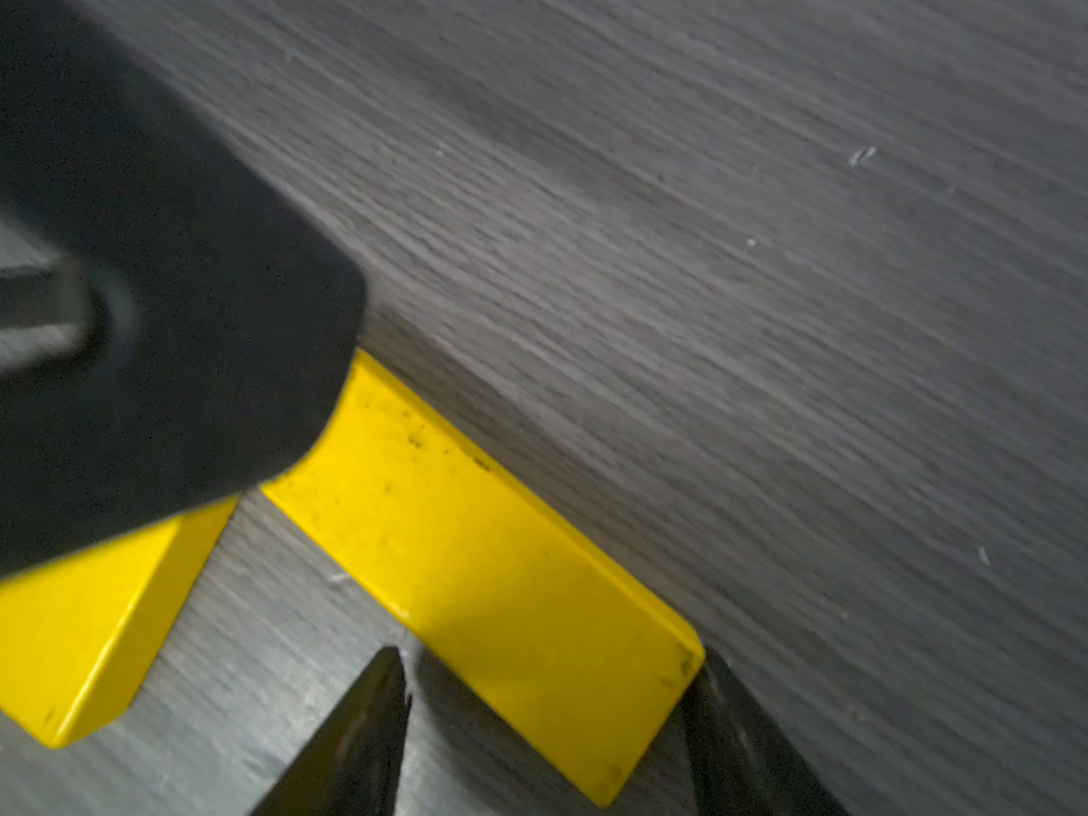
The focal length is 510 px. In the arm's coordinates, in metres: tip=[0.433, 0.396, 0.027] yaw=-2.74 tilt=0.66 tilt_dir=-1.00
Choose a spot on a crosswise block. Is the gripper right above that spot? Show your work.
Crosswise block: at (506, 575)
Going straight down, the gripper lands at: (561, 670)
Error right in the image ≈ -0.008 m
Error up in the image ≈ 0.017 m
Image right, in the arm's axes = (cos(yaw), sin(yaw)) = (cos(-2.74), sin(-2.74)) = (-0.920, -0.391)
Image up, in the arm's axes = (-sin(yaw), cos(yaw)) = (0.391, -0.920)
Move = error right * image right + error up * image up = -0.008 * (-0.920, -0.391) + 0.017 * (0.391, -0.920) = (0.014, -0.013) m
New position = tip + move = (0.433, 0.396) + (0.014, -0.013) = (0.447, 0.383) m
Distance to move = sqrt(0.014^2 + (-0.013)^2) = 0.019 m
Lined up (within 0.02 m)? 0.019 < 0.02, so yes
